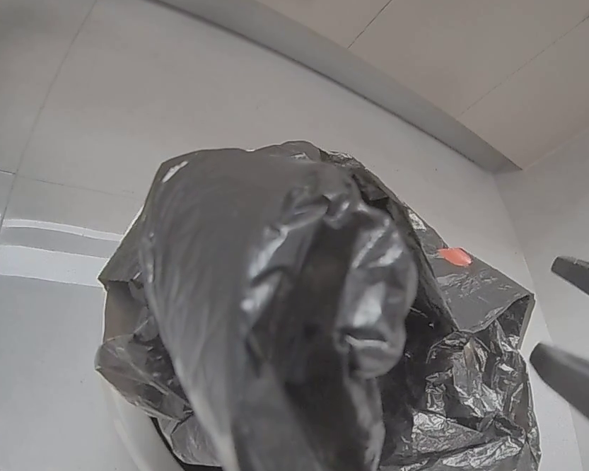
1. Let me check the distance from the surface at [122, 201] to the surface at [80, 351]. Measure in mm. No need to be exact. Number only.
188
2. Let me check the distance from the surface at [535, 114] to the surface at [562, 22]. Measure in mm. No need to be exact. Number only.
306
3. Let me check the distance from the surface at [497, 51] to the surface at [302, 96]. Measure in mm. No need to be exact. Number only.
458
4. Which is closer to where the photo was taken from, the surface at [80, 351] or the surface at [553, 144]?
surface at [80, 351]
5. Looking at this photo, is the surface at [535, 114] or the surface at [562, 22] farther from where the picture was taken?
surface at [535, 114]
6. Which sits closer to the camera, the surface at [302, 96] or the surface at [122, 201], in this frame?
surface at [122, 201]
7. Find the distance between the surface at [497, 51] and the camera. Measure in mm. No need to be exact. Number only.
713
